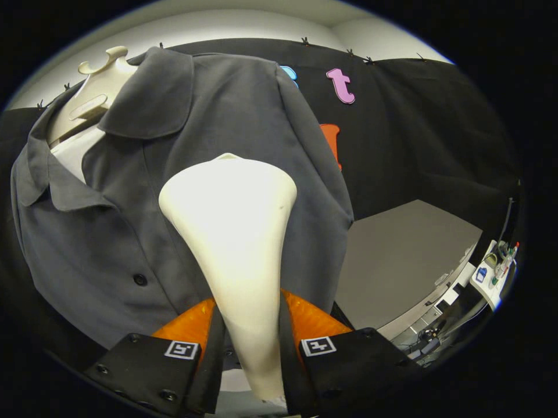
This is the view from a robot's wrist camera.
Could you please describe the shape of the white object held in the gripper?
It is wide and rounded at the top and tapers to a narrow handle-like end at the bottom.
Depth of pixel (390, 161) from the viewer (centimeters)? Roughly is fine.
Roughly 117 centimetres.
What's the distance to the spot at (400, 261) from the camera position (centimeters)? Roughly is fine.
Somewhere near 34 centimetres.
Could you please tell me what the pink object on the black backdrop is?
It is a decorative lowercase letter "t".
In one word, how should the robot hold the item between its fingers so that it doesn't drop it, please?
Firmly
